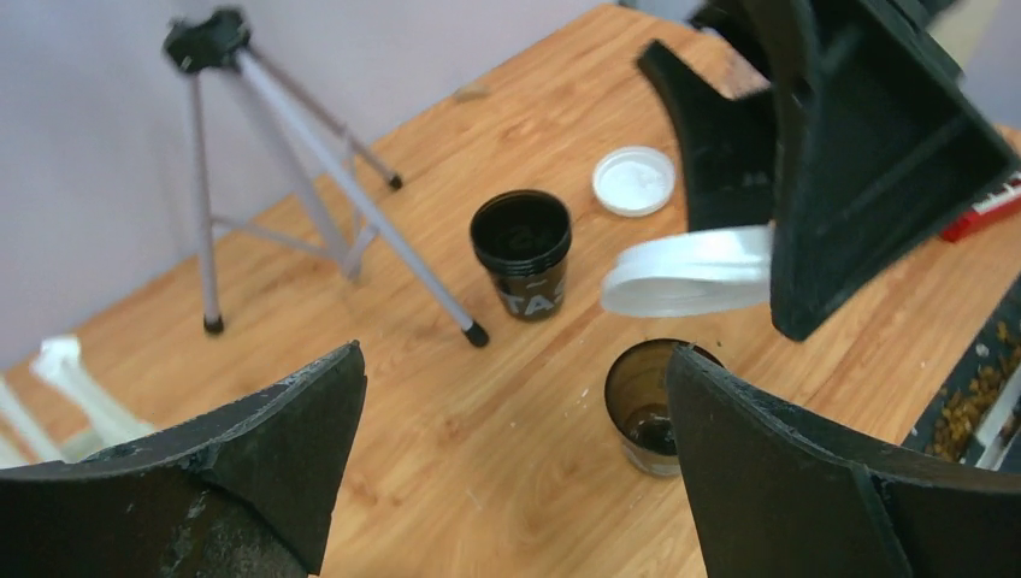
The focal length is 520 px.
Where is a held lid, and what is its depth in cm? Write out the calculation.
Position in the image: (692, 271)
Edges: (602, 285), (769, 264)
Apparent span = √((769 - 602)² + (285 - 264)²) = 168 px
Real span ≈ 6.1 cm
Depth = focal length · real span / apparent span = 520 · 6.1 / 168 = 18.9 cm
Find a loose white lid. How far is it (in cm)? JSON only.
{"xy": [635, 181], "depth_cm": 60.9}
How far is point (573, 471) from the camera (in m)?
0.43
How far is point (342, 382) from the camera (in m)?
0.13
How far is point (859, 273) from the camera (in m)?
0.17
